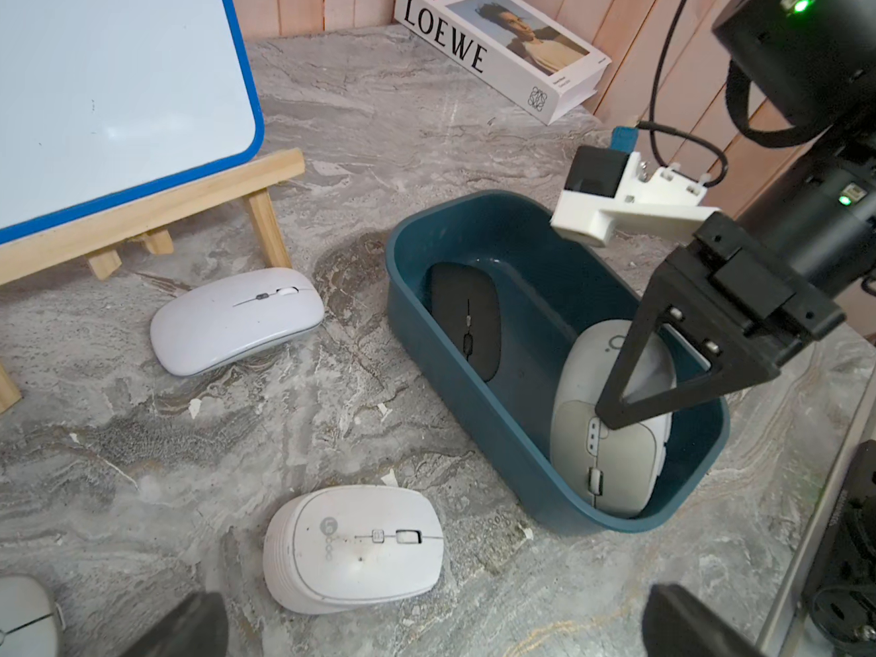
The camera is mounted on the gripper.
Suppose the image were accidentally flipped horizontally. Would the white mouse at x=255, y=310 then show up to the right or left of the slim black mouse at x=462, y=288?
right
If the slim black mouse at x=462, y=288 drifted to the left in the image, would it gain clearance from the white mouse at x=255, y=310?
no
